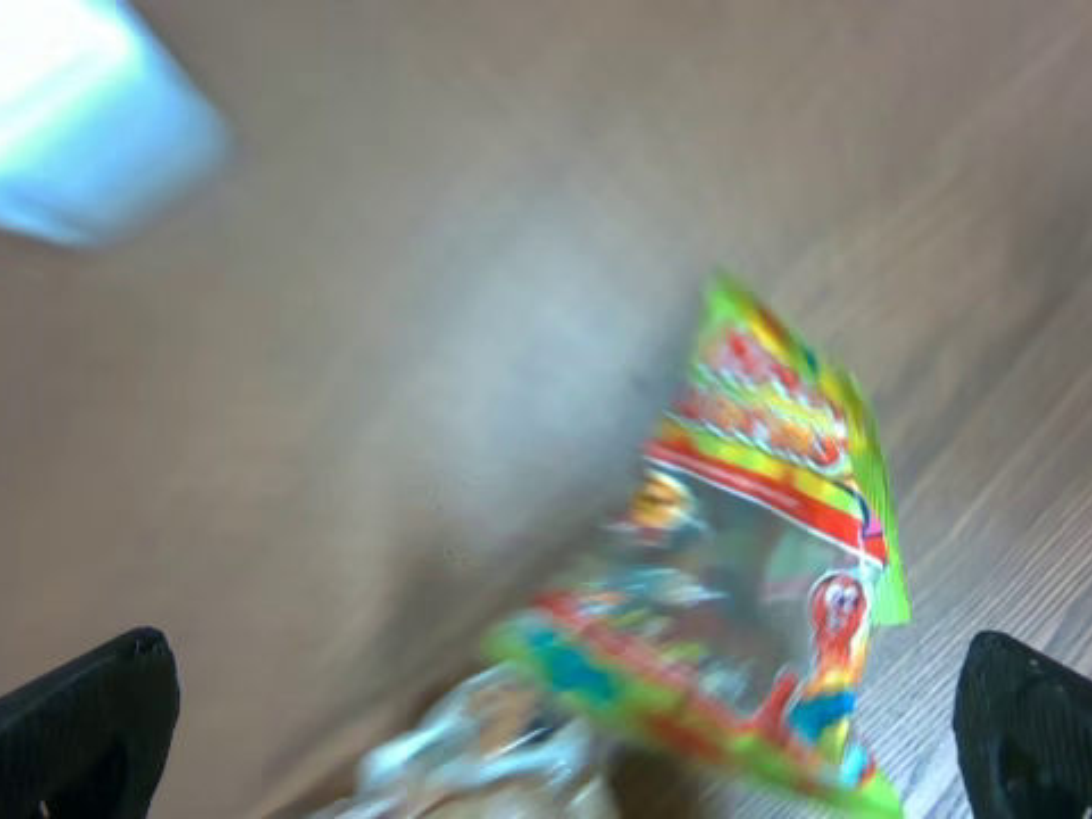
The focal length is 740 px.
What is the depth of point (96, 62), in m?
0.262
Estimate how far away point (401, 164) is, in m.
0.316
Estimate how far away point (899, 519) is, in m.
0.292
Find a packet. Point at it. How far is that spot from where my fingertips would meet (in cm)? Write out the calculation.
Where the fingertips would meet: at (548, 673), depth ≈ 9.5 cm
Packet: at (697, 635), depth ≈ 24.4 cm
Forward = object depth - fingertip depth = 24.4 - 9.5 = 14.9 cm
Right of the fingertips ≈ 4.7 cm
Down from the fingertips ≈ 4.0 cm
Straight-line distance = √(forward² + right² + down²) = √(14.9² + 4.7² + 4.0²) = 16.1 cm
